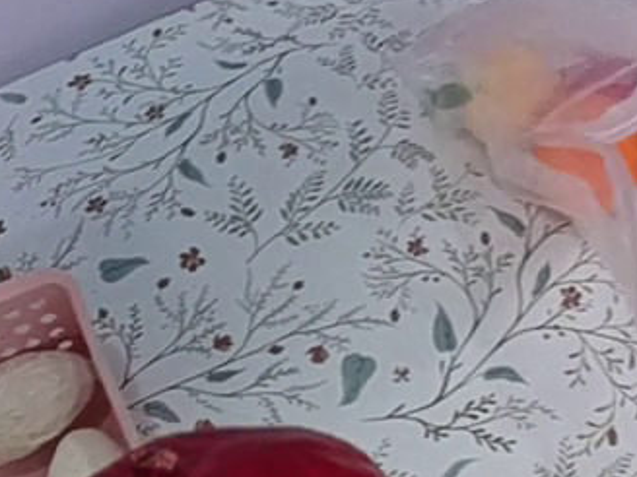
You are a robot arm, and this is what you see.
Q: Let me know the depth of pixel (455,326).
A) 392 millimetres
B) 715 millimetres
C) 1307 millimetres
D) 214 millimetres
A: A) 392 millimetres
Q: At what distance from the camera does pixel (505,433) appear?
A) 213 millimetres
B) 357 millimetres
A: B) 357 millimetres
Q: i need the depth for pixel (356,154)
A) 84 millimetres
B) 261 millimetres
C) 148 millimetres
D) 459 millimetres
A: D) 459 millimetres
